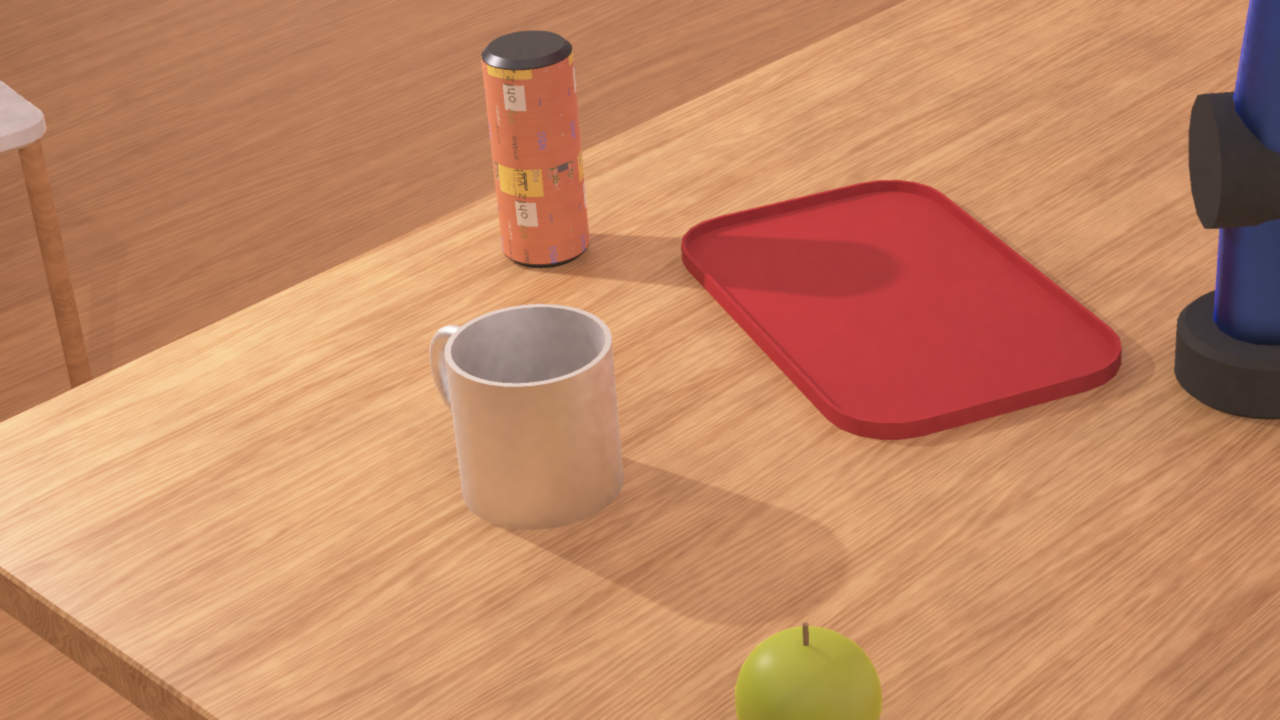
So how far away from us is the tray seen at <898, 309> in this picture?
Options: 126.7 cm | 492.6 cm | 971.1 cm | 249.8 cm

126.7 cm

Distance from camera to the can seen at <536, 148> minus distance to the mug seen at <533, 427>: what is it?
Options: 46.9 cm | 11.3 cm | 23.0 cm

23.0 cm

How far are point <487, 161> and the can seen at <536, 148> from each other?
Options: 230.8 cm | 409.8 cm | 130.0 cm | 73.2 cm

230.8 cm

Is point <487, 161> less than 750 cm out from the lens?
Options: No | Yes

Yes

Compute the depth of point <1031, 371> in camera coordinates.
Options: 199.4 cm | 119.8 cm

119.8 cm

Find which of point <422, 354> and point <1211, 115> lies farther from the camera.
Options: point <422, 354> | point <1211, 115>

point <422, 354>

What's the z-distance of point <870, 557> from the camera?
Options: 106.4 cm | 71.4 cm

106.4 cm

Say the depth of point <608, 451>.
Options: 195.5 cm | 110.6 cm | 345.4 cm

110.6 cm

